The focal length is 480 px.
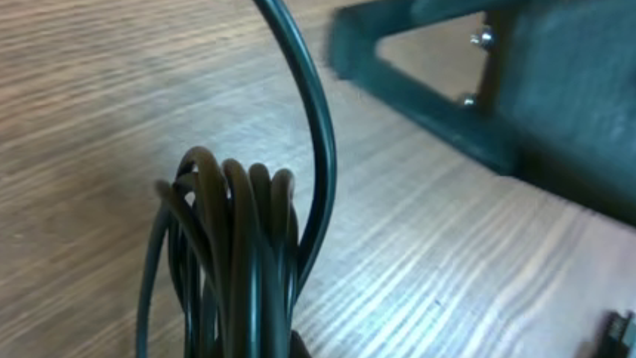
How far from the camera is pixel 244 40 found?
238 millimetres

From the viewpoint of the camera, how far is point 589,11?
68 millimetres

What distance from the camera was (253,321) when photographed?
70mm

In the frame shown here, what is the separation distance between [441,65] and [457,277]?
15.0 cm

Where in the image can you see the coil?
(232, 235)

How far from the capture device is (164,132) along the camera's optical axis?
19.9 centimetres

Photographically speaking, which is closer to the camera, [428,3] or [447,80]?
[428,3]

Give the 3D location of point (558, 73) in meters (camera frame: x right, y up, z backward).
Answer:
(0.033, 0.015, -0.070)

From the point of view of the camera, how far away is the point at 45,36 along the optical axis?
17.1 centimetres

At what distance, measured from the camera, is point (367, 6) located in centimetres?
12.7

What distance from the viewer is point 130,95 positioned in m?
0.191

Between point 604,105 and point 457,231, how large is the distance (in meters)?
0.272

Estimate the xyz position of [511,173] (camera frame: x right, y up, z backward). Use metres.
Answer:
(0.062, 0.002, -0.162)

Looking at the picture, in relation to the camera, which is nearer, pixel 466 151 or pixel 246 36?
pixel 466 151

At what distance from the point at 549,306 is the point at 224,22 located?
0.342 m

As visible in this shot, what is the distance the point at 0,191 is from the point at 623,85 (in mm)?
172

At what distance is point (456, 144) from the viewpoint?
152mm

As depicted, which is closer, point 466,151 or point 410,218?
point 466,151
